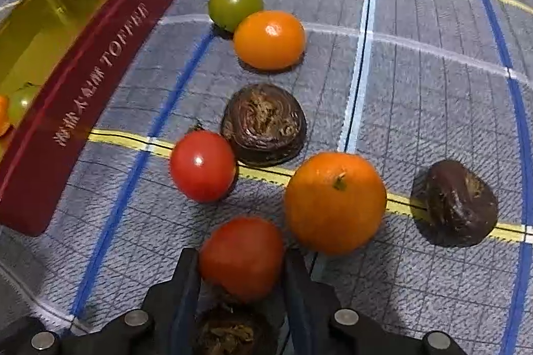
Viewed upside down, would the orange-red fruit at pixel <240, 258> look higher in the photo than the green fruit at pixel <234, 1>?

yes

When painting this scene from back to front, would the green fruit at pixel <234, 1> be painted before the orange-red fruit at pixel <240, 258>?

yes

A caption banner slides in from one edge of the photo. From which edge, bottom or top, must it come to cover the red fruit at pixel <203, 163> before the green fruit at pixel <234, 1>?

bottom

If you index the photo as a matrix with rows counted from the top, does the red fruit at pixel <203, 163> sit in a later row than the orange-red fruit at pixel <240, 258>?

no

